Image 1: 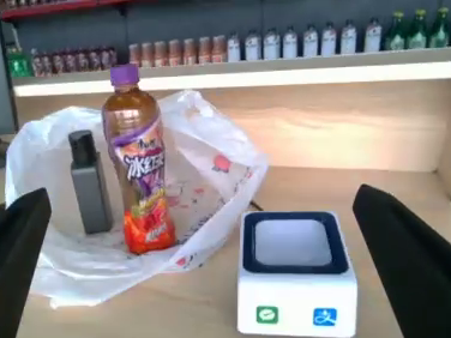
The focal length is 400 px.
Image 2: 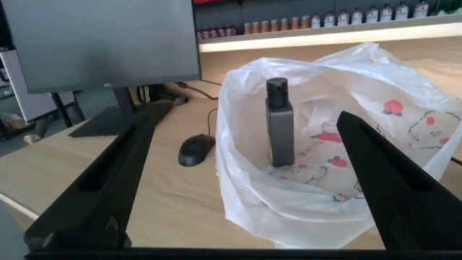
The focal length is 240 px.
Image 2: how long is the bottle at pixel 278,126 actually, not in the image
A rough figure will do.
138mm.
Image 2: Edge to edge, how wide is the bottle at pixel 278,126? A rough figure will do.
37mm.
